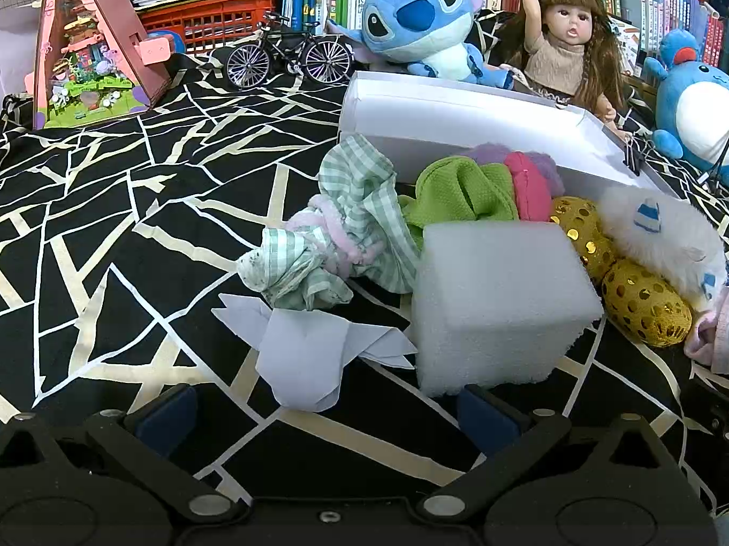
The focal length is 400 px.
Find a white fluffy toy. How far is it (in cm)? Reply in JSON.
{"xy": [657, 230], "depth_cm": 14.1}
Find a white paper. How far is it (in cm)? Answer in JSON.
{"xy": [306, 351], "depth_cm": 13.7}
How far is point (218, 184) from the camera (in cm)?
27.5
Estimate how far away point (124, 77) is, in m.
0.402
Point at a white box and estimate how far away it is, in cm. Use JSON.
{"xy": [419, 121], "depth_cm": 37.2}
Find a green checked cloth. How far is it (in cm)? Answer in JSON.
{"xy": [291, 268], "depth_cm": 16.1}
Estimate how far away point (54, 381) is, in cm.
15.1
